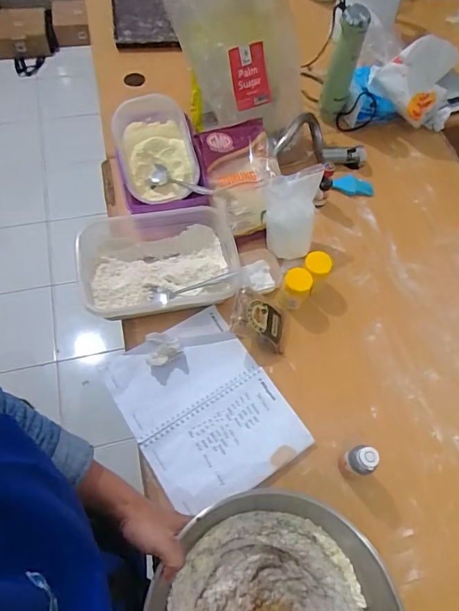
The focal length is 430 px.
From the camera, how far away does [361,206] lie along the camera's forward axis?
2.743 ft

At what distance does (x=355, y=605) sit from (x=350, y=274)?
48.4cm

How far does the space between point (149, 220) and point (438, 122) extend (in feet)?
2.28

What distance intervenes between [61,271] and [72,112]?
0.77 m

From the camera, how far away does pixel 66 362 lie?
4.611ft

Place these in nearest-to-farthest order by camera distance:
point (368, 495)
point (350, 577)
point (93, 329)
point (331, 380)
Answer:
1. point (350, 577)
2. point (368, 495)
3. point (331, 380)
4. point (93, 329)

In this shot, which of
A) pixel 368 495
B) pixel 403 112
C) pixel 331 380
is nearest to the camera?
pixel 368 495

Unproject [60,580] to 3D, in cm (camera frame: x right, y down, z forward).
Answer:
(-12.0, 19.6, 30.5)

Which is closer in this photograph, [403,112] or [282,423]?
[282,423]

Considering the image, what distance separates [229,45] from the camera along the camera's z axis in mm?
736

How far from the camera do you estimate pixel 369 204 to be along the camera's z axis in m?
0.84

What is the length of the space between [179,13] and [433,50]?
47.4 centimetres

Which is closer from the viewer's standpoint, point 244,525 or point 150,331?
point 244,525

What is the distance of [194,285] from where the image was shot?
2.285ft

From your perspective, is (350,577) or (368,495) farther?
(368,495)

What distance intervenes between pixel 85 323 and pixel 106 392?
25.9 centimetres

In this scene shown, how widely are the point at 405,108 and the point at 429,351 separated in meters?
0.51

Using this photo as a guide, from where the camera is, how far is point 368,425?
0.63 meters

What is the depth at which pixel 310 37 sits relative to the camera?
1346 mm

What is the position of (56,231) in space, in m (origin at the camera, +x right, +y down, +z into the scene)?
(-0.634, -0.271, 1.569)

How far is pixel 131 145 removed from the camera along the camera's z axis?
0.81m

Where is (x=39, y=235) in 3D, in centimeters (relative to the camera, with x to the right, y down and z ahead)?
(-70.1, -25.6, 157.6)

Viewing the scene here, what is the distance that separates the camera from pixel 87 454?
45.8cm
